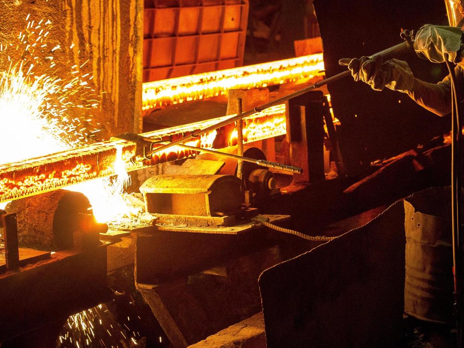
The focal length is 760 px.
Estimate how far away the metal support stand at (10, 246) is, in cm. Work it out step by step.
Edge pixels: (8, 213), (12, 270)
Physical size ≈ 23.6 cm
Size in pixels = √((12 − 8)² + (270 − 213)²) = 57 px
Distance = focal length × physical size / size in pixels = 760 × 23.6 / 57 = 314.7 cm
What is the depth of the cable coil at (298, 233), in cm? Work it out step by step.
Edge pixels: (260, 223), (332, 239)
Physical size ≈ 36.0 cm
Size in pixels = √((332 − 260)² + (239 − 223)²) = 74 px
Distance = focal length × physical size / size in pixels = 760 × 36.0 / 74 = 369.7 cm
